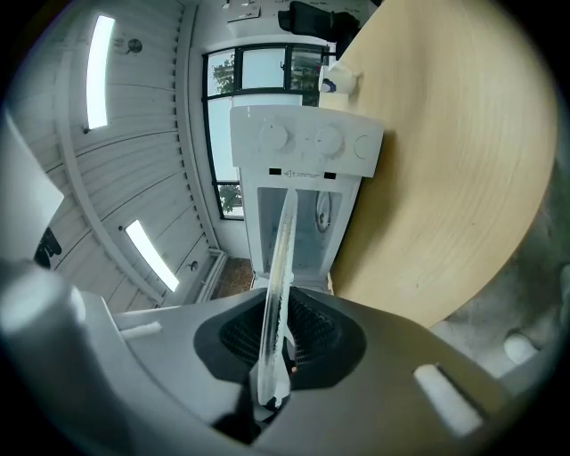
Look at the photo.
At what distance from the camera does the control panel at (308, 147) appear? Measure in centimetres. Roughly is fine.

19

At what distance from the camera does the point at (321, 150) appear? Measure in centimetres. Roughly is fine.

19

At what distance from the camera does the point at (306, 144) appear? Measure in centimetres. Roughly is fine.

19

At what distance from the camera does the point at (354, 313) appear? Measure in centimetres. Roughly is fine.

6

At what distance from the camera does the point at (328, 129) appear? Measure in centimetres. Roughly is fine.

17

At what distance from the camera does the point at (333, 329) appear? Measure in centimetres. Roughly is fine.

6

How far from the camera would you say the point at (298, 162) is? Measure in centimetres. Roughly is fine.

21

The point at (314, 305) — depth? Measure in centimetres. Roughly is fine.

8

